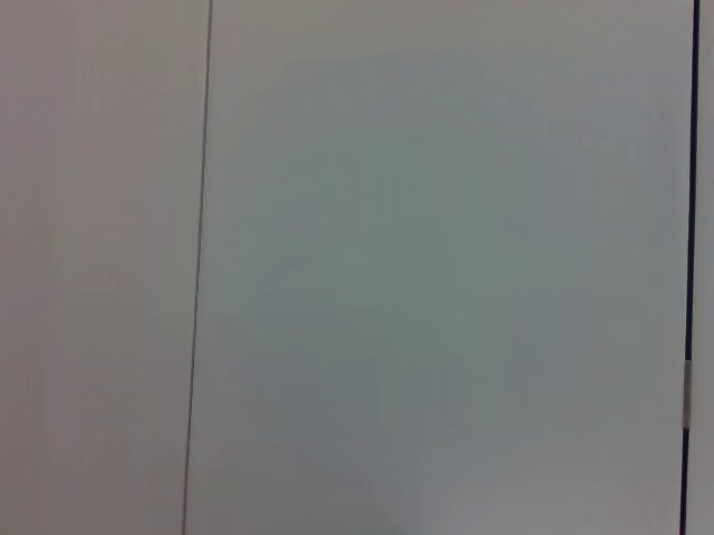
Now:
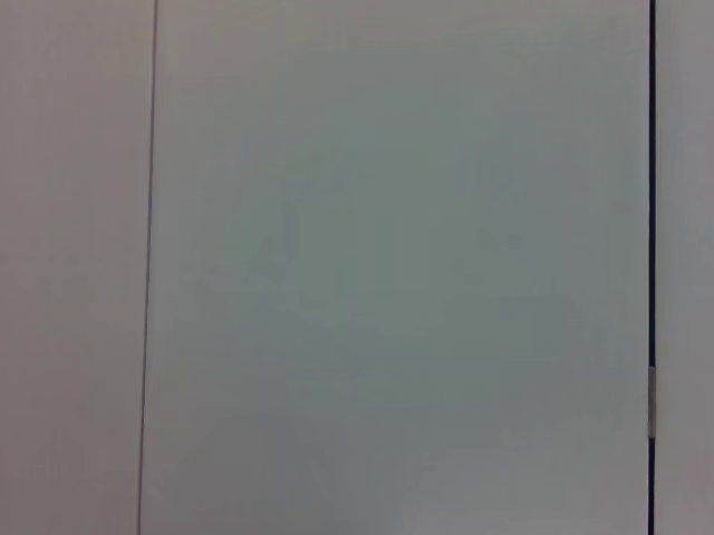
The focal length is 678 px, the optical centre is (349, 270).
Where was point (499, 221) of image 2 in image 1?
[540, 217]
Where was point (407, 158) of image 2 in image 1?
[452, 155]
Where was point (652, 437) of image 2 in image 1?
[686, 428]
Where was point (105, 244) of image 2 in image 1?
[159, 233]
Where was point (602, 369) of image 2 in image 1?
[639, 361]
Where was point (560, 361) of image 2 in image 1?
[598, 353]
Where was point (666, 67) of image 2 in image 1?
[708, 71]
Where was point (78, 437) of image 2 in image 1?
[130, 415]
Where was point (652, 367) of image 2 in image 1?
[688, 360]
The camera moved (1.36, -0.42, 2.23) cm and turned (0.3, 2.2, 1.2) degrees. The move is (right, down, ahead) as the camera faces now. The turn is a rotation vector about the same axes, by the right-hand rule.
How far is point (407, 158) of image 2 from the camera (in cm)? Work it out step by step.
In image 1: (452, 155)
Lens distortion: small
Corrected for the turn = (452, 155) rotated by (-0.3, -2.2, -1.2) degrees = (423, 157)
Disparity in x = 423 - 407 = 16 px
Pixels from centre = 423 - 349 = 74 px
Depth = (focal length × move right - pixels from centre × move ahead) / disparity = (678 × 1.36 - 74 × 2.23) / 16 = (922.08 - 165.02) / 16 = 757.06 / 16 = 47.3 cm
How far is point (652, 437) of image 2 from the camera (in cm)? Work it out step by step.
In image 1: (686, 428)
Lens distortion: small
Corrected for the turn = (686, 428) rotated by (-0.3, -2.2, -1.2) degrees = (658, 422)
Disparity in y = 422 - 437 = -15 px
Pixels from centre = 422 - 270 = 152 px
Depth = (focal length × move down - pixels from centre × move ahead) / disparity = (678 × (-0.42) - 152 × 2.23) / (-15) = (-284.76 - 338.96) / (-15) = -623.72 / (-15) = 41.6 cm
